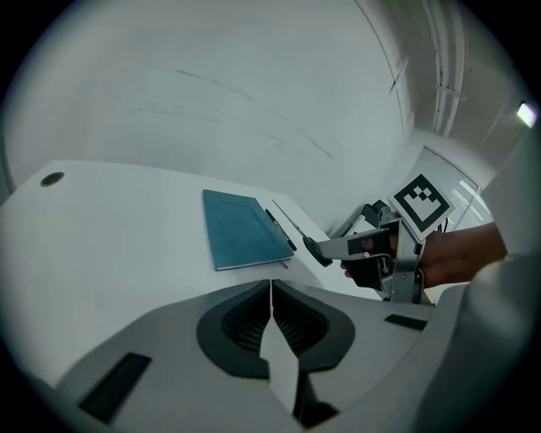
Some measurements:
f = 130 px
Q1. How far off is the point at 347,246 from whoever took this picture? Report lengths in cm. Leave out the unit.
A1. 14.7

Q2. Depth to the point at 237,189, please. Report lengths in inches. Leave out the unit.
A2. 15.8

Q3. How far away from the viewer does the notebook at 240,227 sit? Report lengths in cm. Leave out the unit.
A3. 24.2

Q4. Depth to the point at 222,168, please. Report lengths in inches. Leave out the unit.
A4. 22.3

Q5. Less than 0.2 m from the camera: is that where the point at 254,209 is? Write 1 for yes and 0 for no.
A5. 0

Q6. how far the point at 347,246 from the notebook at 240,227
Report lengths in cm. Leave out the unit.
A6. 18.4

